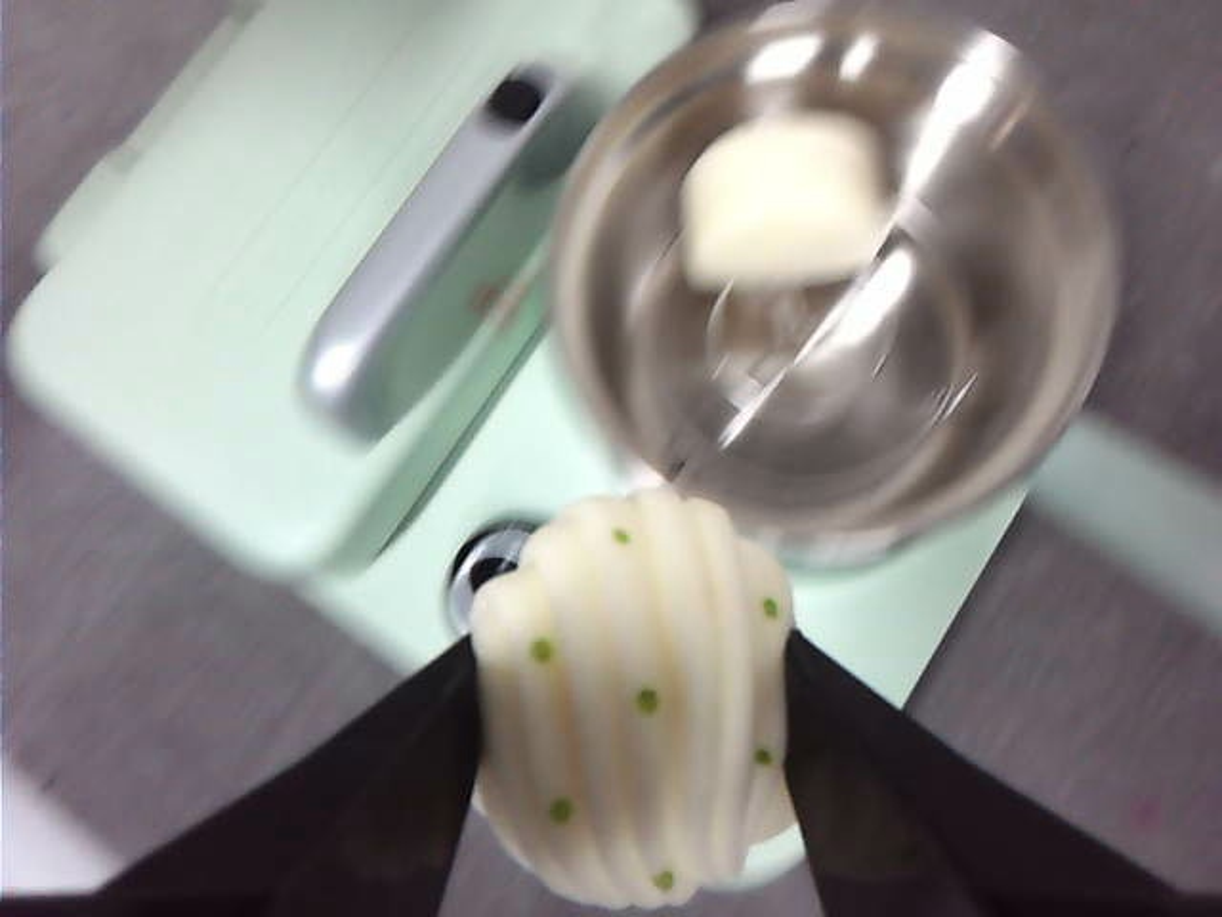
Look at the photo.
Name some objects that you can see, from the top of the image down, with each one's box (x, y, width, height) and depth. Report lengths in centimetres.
- mint green stand mixer: [8, 0, 1015, 705], 30.9 cm
- stainless steel bowl: [552, 6, 565, 556], 26.0 cm
- white butter block: [682, 111, 208, 179], 25.7 cm

